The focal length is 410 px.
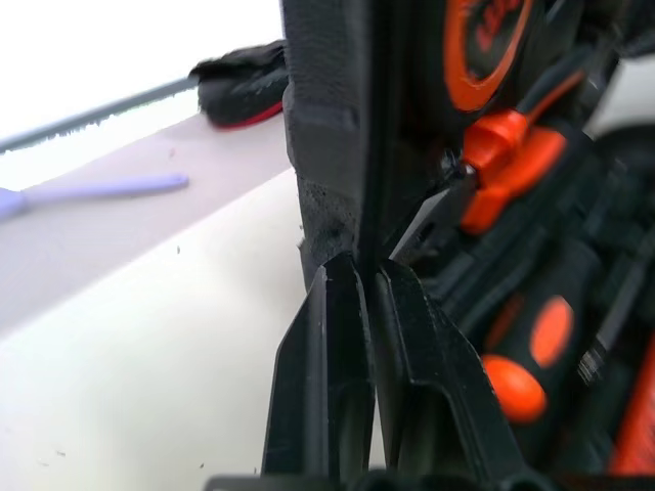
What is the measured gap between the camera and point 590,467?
11.3cm

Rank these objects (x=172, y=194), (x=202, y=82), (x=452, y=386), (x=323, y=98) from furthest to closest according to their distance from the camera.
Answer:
(x=202, y=82)
(x=172, y=194)
(x=323, y=98)
(x=452, y=386)

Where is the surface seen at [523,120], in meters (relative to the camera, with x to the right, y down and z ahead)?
(0.074, -0.048, 0.151)

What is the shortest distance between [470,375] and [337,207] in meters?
0.05

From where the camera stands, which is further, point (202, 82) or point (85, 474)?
point (202, 82)

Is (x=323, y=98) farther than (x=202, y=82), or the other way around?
(x=202, y=82)

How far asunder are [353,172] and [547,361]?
9.1cm

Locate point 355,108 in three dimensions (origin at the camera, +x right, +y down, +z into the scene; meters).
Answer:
(0.005, -0.026, 0.076)

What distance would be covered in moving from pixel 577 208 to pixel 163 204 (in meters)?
0.31

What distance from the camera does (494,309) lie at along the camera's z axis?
143mm

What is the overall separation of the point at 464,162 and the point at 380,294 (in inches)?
3.07

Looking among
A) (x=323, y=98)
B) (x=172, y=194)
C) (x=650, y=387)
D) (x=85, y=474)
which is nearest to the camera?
(x=323, y=98)

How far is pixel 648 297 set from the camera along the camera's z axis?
0.15 m

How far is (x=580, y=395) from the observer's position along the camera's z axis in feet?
0.41

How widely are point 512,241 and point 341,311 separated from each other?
4.53 inches

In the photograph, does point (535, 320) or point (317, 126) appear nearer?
point (317, 126)

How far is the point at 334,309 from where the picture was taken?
7.1cm

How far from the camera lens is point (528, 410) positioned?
0.12 m

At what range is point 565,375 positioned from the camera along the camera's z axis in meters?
0.13

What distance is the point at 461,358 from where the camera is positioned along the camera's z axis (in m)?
0.07

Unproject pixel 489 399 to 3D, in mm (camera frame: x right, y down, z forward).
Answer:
(25, 23, 60)

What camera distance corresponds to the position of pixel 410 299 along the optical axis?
7.4 centimetres

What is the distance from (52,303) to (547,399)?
10.91 inches
